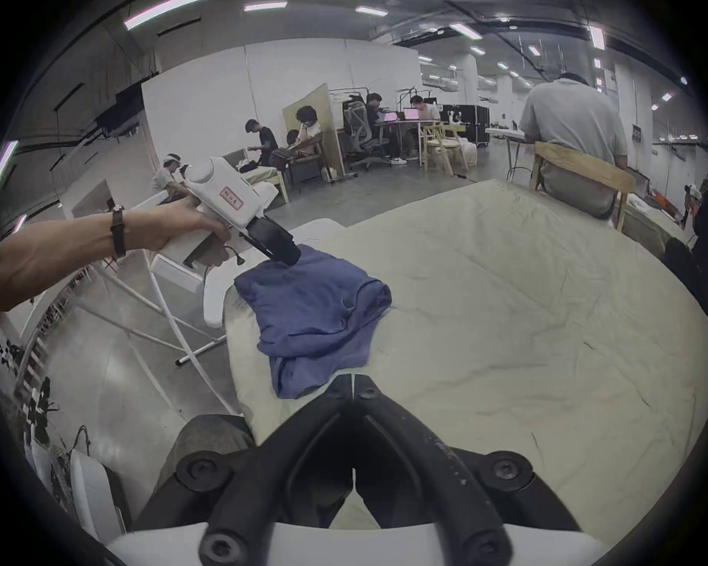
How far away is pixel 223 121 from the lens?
2625 mm

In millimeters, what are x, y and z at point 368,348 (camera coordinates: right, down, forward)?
(19, 87, 283)

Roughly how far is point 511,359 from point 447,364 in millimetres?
91

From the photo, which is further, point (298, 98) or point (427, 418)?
point (298, 98)

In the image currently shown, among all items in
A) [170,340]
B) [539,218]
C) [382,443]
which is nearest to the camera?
[382,443]

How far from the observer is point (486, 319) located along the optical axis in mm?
282

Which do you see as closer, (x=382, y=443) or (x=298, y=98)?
(x=382, y=443)

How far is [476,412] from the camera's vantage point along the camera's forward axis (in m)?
0.193

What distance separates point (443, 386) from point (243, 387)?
0.851 feet

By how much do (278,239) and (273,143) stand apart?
342.8cm

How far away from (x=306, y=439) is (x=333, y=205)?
2.199m

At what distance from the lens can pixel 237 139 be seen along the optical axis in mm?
2928

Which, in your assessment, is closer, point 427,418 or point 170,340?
point 427,418

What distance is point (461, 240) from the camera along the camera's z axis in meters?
0.440

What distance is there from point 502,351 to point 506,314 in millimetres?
69

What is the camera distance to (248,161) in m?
2.851

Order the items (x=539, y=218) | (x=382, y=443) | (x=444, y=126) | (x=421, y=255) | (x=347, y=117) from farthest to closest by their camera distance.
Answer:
1. (x=347, y=117)
2. (x=444, y=126)
3. (x=539, y=218)
4. (x=421, y=255)
5. (x=382, y=443)

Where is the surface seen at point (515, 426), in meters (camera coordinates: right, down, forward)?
(0.179, 0.161, 0.165)

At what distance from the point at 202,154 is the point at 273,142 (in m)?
1.360

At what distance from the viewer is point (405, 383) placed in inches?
9.50

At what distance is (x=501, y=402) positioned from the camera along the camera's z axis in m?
0.192

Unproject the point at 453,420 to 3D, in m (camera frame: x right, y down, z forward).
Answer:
(0.109, 0.151, 0.194)

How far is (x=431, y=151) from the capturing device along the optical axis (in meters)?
2.740
